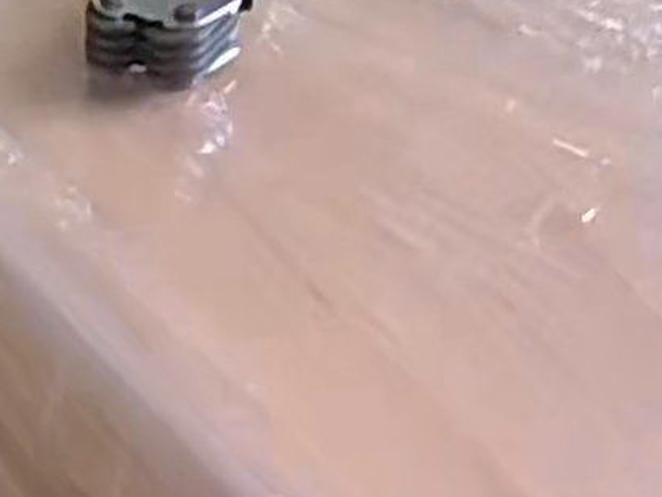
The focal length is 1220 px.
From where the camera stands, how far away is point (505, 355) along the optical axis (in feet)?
1.65

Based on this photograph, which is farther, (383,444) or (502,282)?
(502,282)

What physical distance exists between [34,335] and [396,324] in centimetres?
14.7

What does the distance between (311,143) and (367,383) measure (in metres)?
0.16

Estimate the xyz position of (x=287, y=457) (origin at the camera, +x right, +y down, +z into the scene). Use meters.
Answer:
(-0.016, 0.074, 0.439)

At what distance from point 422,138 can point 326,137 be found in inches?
1.84

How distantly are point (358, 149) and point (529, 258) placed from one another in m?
0.10

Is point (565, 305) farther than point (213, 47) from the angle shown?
No

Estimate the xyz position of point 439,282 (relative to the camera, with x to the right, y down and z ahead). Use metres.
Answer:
(0.045, 0.014, 0.530)

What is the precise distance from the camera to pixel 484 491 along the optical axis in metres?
0.44

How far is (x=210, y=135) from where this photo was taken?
0.60 m

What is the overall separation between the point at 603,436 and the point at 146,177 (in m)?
0.23

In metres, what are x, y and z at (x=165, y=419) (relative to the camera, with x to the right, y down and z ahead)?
(-0.060, 0.062, 0.442)

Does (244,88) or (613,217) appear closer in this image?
(613,217)

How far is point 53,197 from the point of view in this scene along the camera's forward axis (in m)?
0.54

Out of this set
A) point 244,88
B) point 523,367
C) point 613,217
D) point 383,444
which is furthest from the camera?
point 244,88

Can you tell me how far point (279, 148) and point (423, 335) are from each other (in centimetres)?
13.7

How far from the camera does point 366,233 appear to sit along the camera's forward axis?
1.796ft

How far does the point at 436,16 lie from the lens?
0.70 meters

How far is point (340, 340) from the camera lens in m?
0.49

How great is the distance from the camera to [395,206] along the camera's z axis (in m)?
0.57

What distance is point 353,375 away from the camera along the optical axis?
479mm

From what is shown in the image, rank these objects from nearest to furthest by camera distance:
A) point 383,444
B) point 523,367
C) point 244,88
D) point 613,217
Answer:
point 383,444 < point 523,367 < point 613,217 < point 244,88
